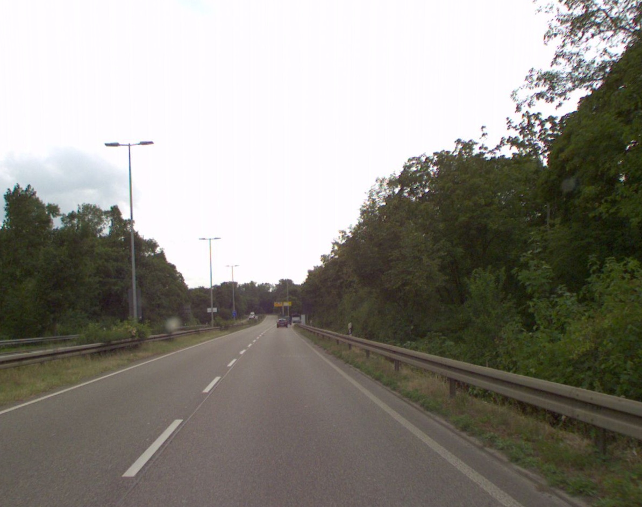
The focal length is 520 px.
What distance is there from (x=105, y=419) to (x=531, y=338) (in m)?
10.5

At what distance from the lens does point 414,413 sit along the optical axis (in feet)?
26.9

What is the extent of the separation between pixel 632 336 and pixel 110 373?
12707 millimetres

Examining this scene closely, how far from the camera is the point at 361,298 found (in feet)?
152

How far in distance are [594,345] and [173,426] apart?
7908mm

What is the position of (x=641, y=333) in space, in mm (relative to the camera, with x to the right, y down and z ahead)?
(5687, 1475, 10063)

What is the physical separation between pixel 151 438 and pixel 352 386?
5.94 meters

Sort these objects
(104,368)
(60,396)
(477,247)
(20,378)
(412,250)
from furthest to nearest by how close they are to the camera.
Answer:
(477,247) > (412,250) > (104,368) > (20,378) > (60,396)

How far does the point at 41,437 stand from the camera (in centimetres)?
627

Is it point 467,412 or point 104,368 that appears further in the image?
point 104,368

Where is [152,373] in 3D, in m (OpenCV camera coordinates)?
(-4.93, 3.44, 14.36)

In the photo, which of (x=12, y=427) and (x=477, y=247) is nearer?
(x=12, y=427)

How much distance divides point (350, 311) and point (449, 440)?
39.3 m

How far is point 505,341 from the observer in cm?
1366

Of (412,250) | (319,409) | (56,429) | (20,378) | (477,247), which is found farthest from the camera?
(477,247)

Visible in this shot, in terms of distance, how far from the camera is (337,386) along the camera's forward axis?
11.5 metres

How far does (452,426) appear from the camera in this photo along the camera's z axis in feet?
23.0

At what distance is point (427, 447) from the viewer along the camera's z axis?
5988 mm

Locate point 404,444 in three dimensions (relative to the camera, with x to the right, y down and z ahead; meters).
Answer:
(0.98, 2.28, 6.23)

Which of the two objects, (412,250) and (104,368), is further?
(412,250)

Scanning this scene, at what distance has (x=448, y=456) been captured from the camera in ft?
18.5

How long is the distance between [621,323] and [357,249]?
61.0 feet

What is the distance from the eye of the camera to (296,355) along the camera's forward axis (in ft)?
69.2
